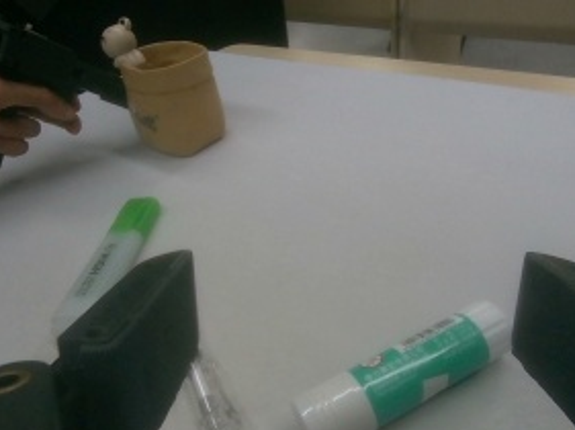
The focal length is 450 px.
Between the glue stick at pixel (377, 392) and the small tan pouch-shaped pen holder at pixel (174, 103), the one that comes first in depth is the glue stick.
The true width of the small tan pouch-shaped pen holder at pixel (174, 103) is 7 cm.
